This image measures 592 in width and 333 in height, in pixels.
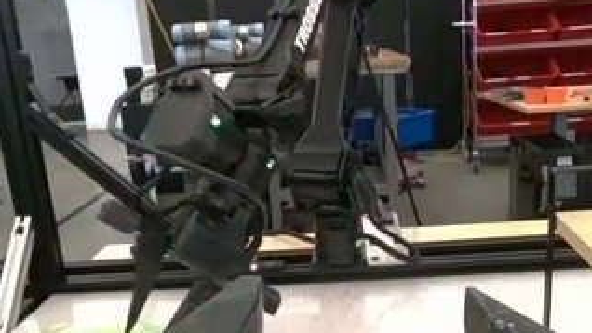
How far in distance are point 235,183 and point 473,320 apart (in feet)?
1.317

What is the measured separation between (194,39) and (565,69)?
2286mm

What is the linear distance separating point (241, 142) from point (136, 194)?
102mm

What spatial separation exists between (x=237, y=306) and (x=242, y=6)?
4.242 meters

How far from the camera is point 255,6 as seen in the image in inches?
164.69

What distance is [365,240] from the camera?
2.399 ft

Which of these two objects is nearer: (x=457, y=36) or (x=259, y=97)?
(x=259, y=97)

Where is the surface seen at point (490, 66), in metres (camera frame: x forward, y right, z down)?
(3.726, 1.194, -0.614)

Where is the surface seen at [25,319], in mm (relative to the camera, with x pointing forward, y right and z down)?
(674, -307, 173)

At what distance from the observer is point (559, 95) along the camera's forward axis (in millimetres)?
2988

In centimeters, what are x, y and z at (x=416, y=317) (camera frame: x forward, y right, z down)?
(60.2, 12.1, 15.2)

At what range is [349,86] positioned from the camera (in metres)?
0.670

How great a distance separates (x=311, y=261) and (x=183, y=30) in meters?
2.112

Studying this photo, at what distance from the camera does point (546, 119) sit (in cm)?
316.4

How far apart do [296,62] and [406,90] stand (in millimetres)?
3536

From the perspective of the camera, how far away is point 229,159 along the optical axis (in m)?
0.497

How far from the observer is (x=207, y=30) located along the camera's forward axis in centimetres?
266.4

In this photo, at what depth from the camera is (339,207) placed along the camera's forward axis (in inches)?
27.48

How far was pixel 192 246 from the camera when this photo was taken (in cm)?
47.9

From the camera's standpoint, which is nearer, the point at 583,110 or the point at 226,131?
the point at 226,131

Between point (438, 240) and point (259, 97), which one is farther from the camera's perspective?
point (438, 240)

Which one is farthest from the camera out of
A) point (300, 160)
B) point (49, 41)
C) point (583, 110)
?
point (49, 41)

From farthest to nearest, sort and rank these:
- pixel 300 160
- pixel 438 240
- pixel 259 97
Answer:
pixel 438 240 > pixel 300 160 > pixel 259 97
